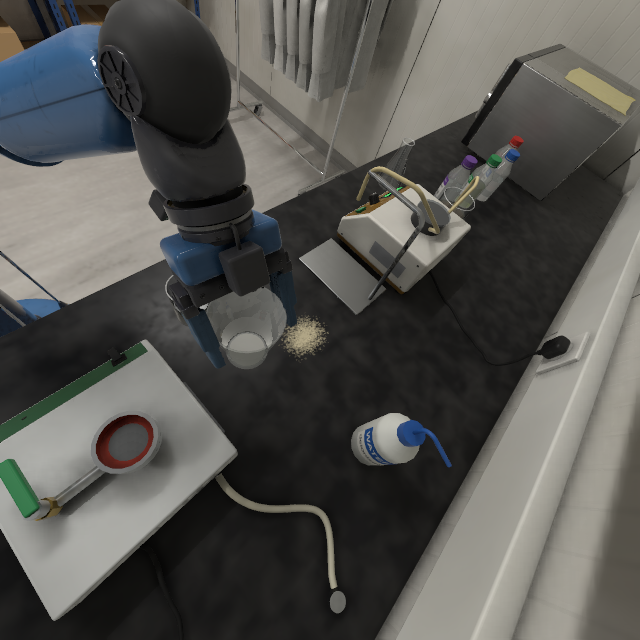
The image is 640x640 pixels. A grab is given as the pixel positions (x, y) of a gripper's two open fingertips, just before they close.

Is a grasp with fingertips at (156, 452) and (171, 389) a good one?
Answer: No

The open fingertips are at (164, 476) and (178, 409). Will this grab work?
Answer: No

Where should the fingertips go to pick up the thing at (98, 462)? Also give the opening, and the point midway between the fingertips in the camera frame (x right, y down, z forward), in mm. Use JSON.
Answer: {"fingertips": [[116, 480], [154, 410]], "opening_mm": 90, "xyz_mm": [-247, 166, 390]}

